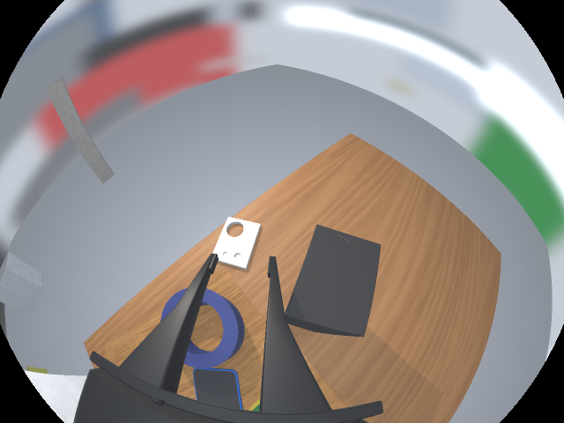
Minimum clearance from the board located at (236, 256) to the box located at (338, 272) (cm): 8.2
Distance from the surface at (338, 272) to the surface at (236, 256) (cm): 22.0
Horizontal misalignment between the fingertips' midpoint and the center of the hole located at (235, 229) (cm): 13.0
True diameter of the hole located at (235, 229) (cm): 3.2
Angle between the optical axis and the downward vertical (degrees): 35
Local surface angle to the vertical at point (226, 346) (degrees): 90
